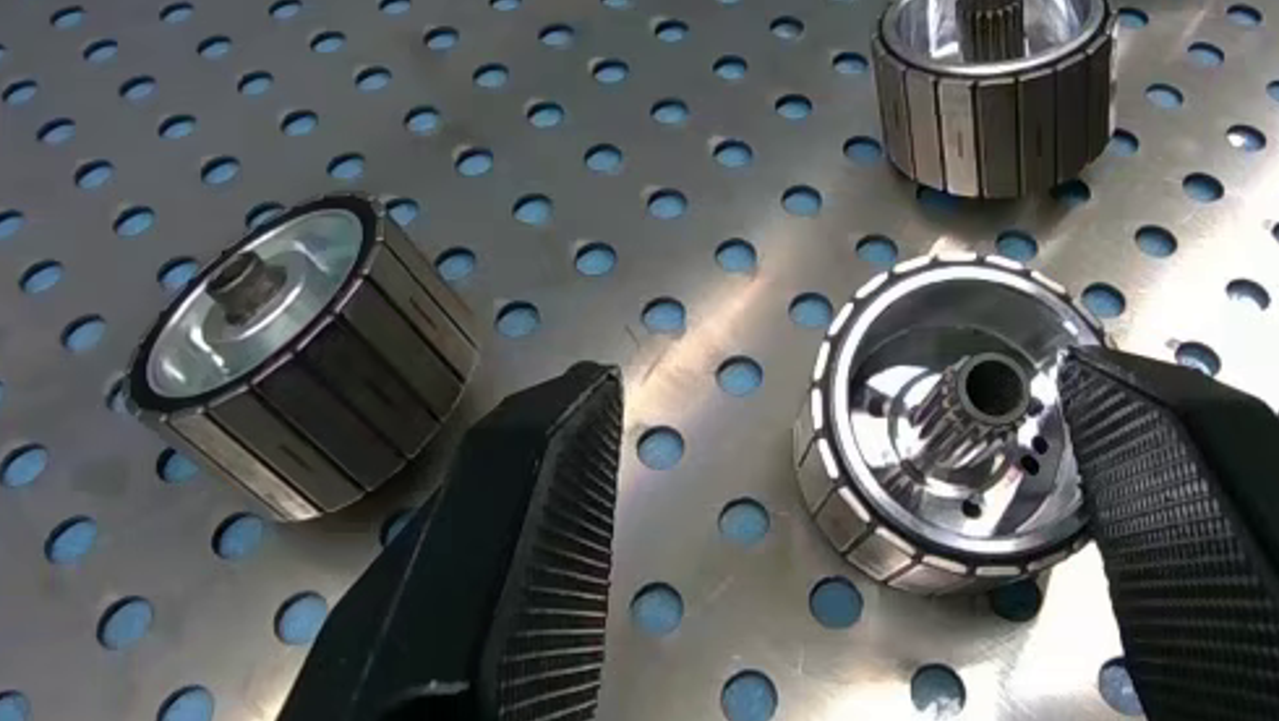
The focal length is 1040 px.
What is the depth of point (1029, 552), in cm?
11.9
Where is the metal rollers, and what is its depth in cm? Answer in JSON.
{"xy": [951, 427], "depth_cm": 12.4}
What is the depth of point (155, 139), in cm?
19.6
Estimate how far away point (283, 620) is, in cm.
14.0
